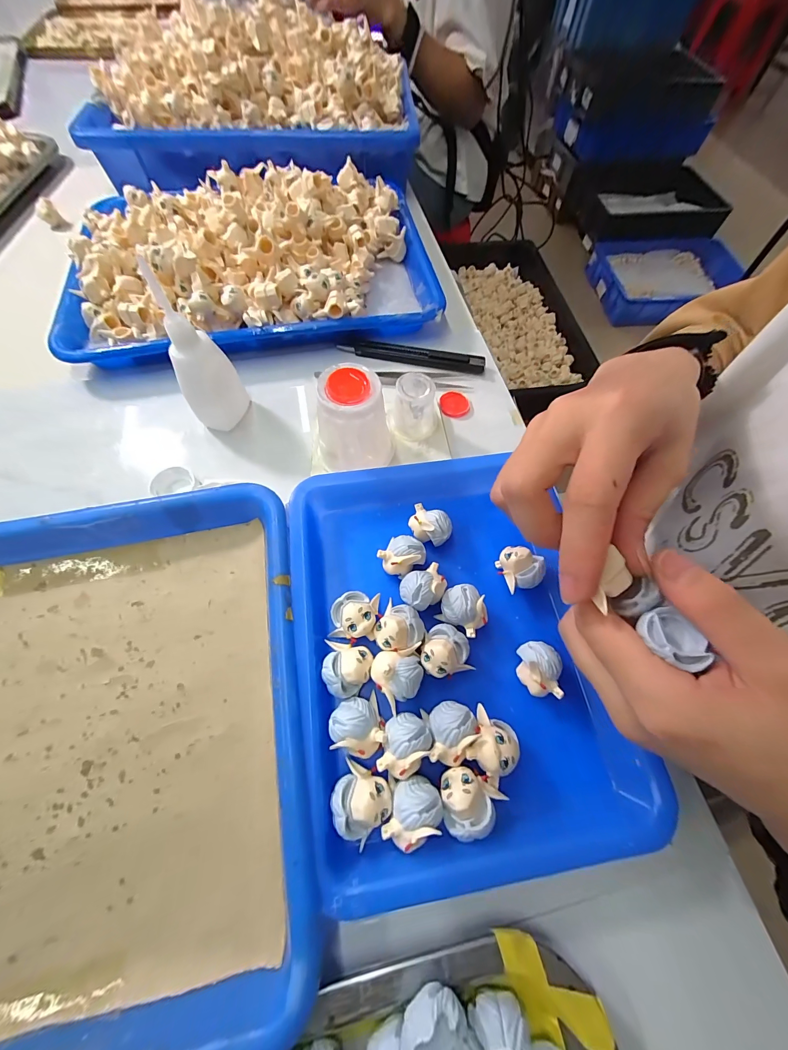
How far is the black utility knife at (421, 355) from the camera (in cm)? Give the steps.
Edge pixels: (338, 346), (485, 367)
Actual span across the line of sight ~ 13.5 cm
Span in the image = sqrt((485 - 338)**2 + (367 - 346)**2) = 148 px
Focal length ~ 350 px
Distance = focal length * actual span / span in the image = 350 * 13.5 / 148 = 31.9 cm
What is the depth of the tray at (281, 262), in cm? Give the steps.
Edge pixels: (49, 332), (442, 289)
Actual span across the line of sight ~ 37.7 cm
Span in the image = sqrt((442 - 49)**2 + (332 - 289)**2) = 395 px
Distance = focal length * actual span / span in the image = 350 * 37.7 / 395 = 33.4 cm
